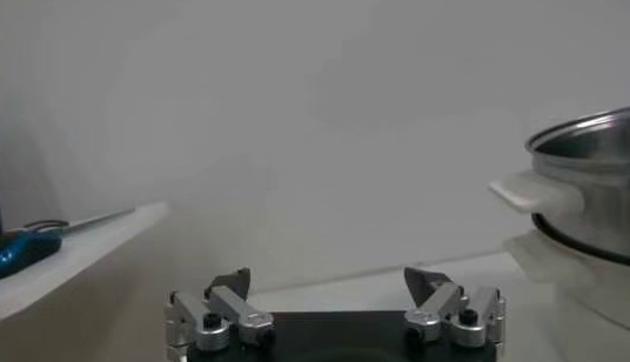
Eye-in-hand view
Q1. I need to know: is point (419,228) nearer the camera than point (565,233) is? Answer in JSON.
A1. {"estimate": false}

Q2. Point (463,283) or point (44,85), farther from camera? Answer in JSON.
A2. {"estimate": "point (44,85)"}

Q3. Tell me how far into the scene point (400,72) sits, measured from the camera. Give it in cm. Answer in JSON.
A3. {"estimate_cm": 61}

